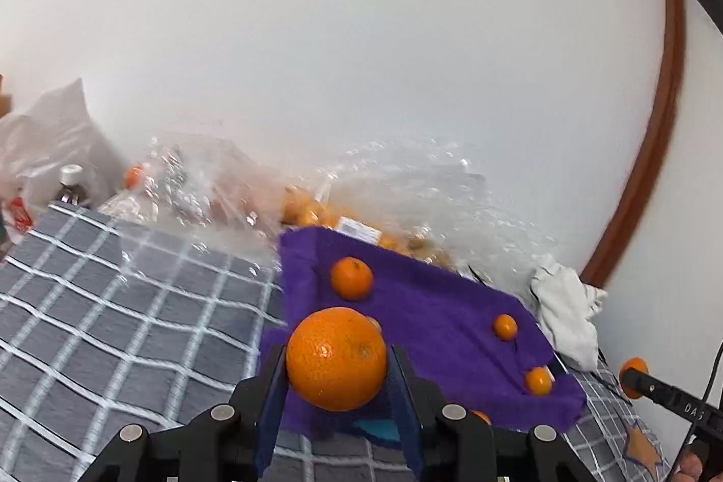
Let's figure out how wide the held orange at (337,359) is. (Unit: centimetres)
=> 3.7
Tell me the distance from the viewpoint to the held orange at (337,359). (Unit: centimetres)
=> 10.5
